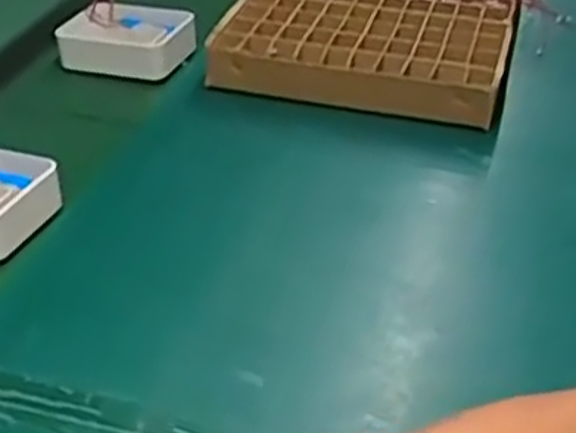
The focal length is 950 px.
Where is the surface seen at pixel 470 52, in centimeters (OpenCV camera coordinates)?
(17.9, -16.1, 92.0)

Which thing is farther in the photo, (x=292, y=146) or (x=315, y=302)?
(x=292, y=146)

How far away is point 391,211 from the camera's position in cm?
76.4

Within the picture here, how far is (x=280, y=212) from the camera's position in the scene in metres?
0.738

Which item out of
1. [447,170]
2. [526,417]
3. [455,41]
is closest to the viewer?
[526,417]

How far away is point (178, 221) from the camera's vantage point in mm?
724

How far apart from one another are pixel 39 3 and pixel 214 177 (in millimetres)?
834

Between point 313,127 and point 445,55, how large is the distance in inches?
5.93

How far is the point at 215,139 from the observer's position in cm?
81.9

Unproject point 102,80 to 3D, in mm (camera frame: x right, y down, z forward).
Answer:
(-192, -141, 978)

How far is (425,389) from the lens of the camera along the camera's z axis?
61.3cm

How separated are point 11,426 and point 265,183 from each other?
285mm

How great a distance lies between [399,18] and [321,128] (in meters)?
0.173

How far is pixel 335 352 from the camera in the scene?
0.720m

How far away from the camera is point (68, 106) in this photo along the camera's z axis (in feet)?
3.084

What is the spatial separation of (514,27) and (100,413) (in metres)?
0.612

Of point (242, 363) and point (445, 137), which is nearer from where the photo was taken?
point (242, 363)

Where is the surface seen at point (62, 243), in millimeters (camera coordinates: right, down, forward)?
(-170, 21, 716)

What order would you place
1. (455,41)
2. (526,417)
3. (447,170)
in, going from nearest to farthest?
1. (526,417)
2. (447,170)
3. (455,41)

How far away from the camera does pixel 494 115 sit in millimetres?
864

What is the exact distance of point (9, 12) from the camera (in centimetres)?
146.5

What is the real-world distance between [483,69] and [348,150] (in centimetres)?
16.0

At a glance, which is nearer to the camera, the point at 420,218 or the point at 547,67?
the point at 420,218
